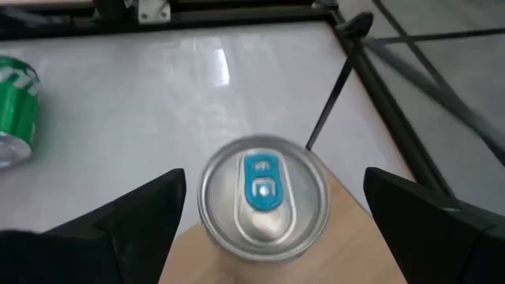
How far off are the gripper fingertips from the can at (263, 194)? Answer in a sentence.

Distance from the claw tips to the can at (263, 194) is estimated at 0.011m.

